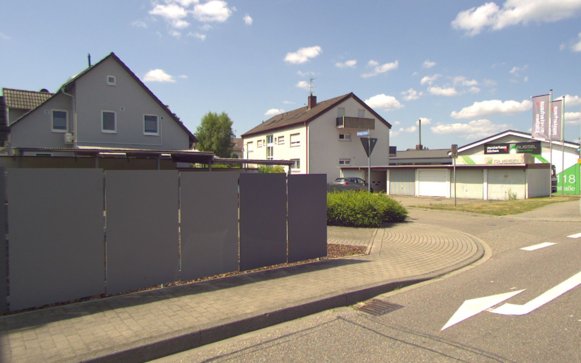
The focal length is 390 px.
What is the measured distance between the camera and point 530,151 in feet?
104

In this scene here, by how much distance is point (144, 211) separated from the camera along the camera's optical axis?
4.88 metres

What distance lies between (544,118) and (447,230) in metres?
20.6

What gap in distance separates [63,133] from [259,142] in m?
30.4

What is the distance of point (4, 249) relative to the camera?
4029 mm

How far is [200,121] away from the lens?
2753 inches

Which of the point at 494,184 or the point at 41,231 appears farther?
the point at 494,184

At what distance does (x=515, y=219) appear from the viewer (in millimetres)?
14428

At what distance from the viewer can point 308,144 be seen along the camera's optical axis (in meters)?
41.5

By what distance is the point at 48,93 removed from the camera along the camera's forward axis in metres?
28.1

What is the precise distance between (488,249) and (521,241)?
1560 millimetres

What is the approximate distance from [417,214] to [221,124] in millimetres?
55711

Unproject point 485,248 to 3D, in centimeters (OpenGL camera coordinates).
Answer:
(425, -140, -841)

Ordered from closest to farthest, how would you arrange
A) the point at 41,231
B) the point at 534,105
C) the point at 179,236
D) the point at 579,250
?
1. the point at 41,231
2. the point at 179,236
3. the point at 579,250
4. the point at 534,105

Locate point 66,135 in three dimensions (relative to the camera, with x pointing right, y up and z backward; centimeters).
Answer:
(-1405, 282, -2516)

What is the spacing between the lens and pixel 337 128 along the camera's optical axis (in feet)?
141

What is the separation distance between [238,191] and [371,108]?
135ft

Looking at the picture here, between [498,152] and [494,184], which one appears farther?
[498,152]

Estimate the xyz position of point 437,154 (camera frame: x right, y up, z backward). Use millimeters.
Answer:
(23695, 4191, -62402)

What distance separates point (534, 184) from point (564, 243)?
2010 cm

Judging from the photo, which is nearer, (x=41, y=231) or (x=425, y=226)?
(x=41, y=231)

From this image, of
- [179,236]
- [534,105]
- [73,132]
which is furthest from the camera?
[534,105]

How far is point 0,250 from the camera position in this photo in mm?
4001
